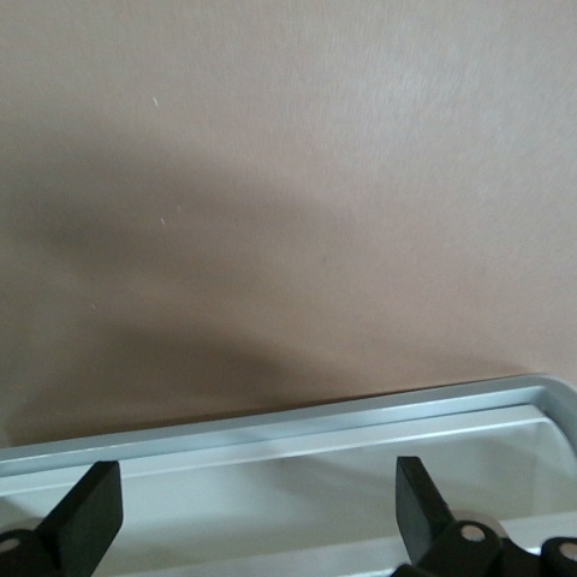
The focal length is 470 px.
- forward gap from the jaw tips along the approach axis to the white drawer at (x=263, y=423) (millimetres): 42
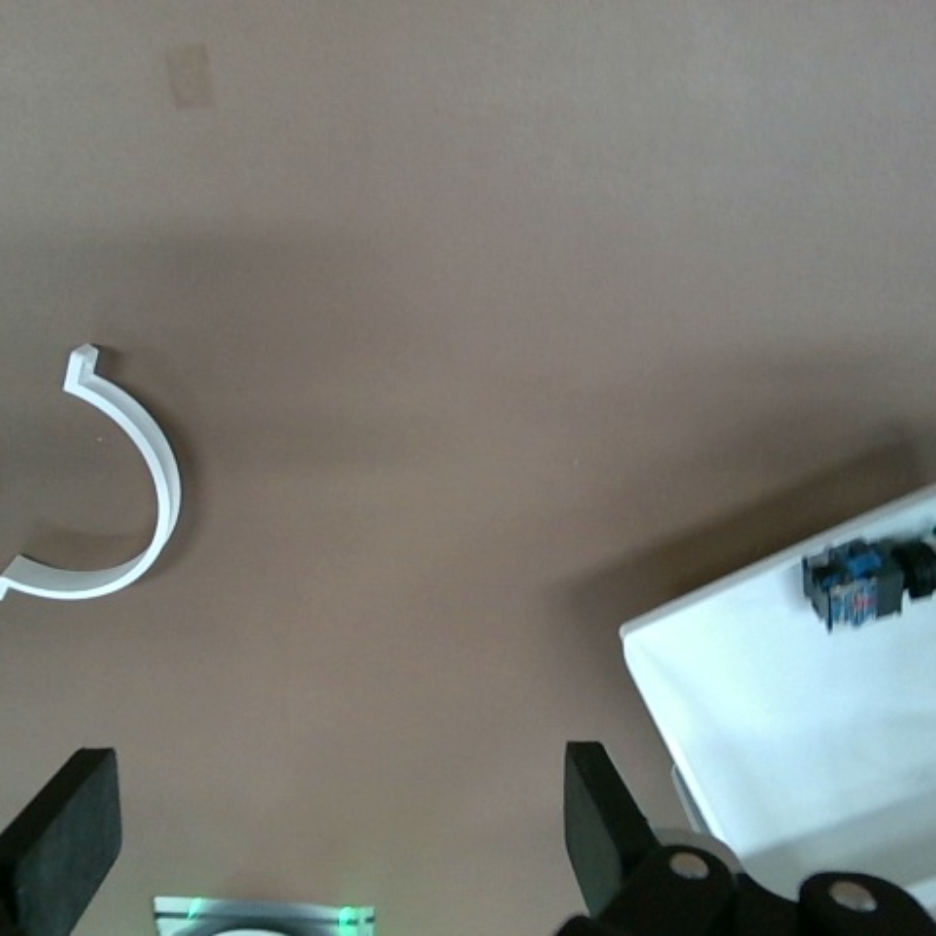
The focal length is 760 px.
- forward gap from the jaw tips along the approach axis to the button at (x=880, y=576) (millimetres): 258
